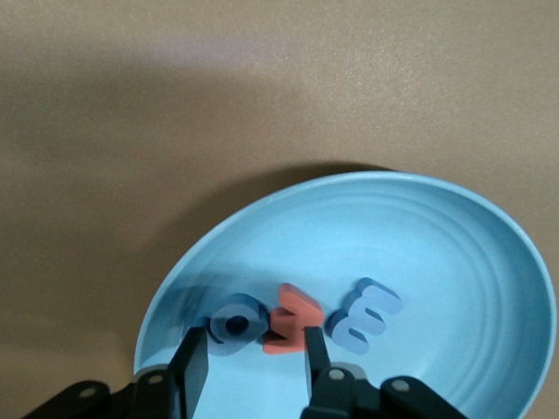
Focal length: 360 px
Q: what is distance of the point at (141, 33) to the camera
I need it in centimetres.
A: I'd estimate 13.7 centimetres.
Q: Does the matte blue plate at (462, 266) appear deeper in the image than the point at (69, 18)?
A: yes
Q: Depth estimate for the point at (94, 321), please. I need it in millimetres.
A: Roughly 173 millimetres.
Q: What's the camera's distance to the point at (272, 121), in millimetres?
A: The point at (272, 121) sits about 152 millimetres away.
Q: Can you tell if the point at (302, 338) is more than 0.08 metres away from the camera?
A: yes
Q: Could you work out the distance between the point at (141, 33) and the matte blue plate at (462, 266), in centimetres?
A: Approximately 17.7 centimetres.
